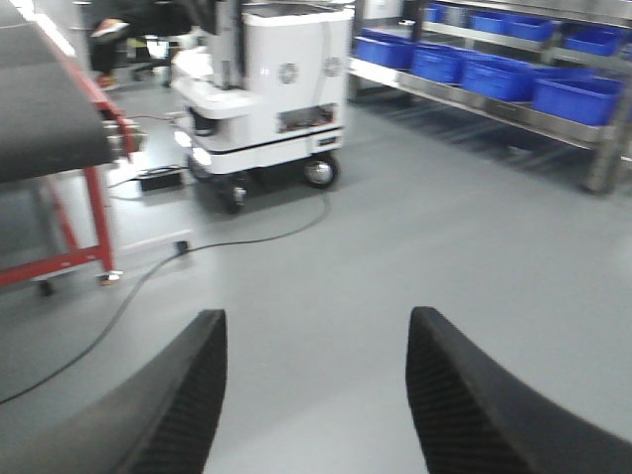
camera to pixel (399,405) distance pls 123.2 cm
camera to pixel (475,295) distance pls 161.2 cm
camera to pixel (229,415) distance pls 120.6 cm
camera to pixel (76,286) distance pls 178.5 cm
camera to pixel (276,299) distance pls 157.2 cm
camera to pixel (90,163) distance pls 103.4 cm
